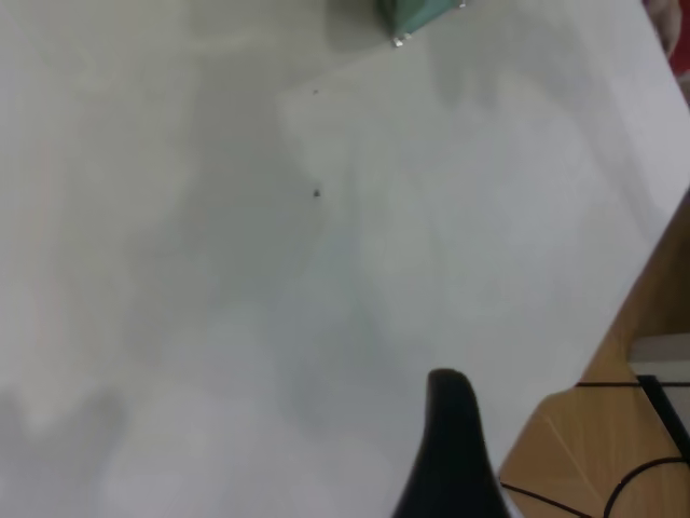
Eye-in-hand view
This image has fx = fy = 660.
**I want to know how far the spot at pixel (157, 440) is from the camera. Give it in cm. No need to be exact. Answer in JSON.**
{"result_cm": 33}

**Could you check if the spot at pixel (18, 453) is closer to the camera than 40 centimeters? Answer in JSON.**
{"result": true}

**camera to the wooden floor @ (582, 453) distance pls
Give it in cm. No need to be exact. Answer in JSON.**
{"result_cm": 144}

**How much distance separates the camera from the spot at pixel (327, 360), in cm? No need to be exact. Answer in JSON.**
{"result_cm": 40}

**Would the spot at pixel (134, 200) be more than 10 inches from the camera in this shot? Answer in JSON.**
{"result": true}

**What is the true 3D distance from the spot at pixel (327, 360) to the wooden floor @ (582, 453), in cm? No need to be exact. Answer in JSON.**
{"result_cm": 121}

